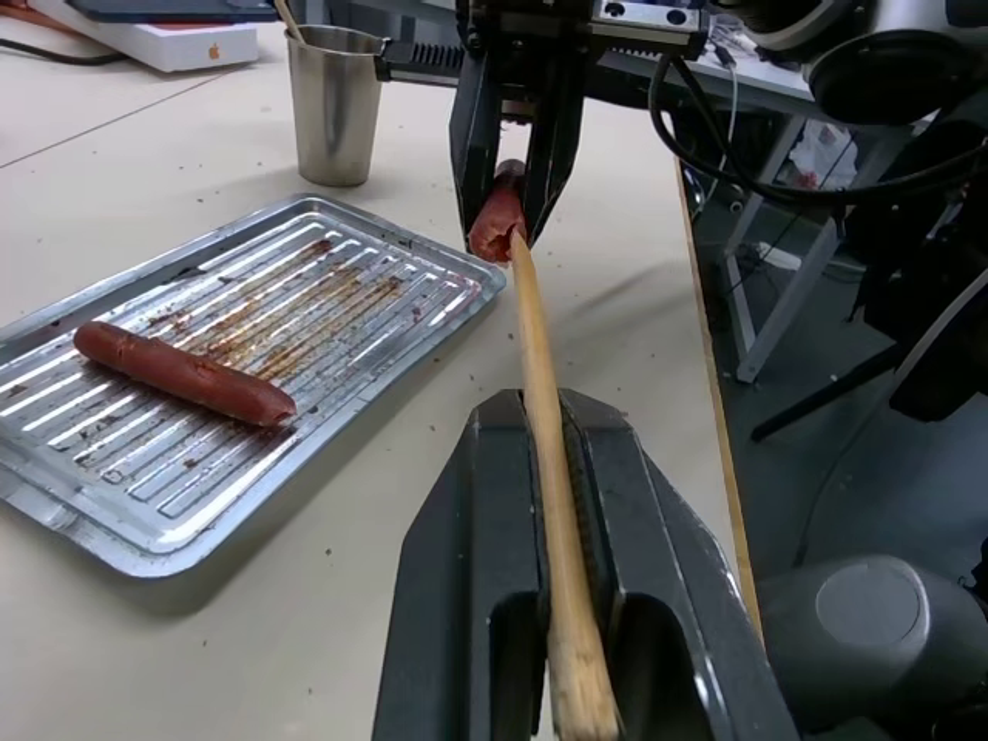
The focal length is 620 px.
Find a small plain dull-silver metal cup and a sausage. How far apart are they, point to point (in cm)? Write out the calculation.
Small plain dull-silver metal cup: pixel (334, 81), depth ~ 37.3 cm
Sausage: pixel (190, 377), depth ~ 22.5 cm
Gap across the image ~ 18.3 cm
Depth gap = 37.3 - 22.5 = 14.8 cm
Total distance = sqrt(gap across the image**2 + depth gap**2) = sqrt(18.3**2 + 14.8**2) = 23.5 cm
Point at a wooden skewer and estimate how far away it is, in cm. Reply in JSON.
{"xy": [584, 709], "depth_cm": 5.9}
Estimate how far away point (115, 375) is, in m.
0.24
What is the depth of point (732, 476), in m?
0.26
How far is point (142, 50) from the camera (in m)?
0.53
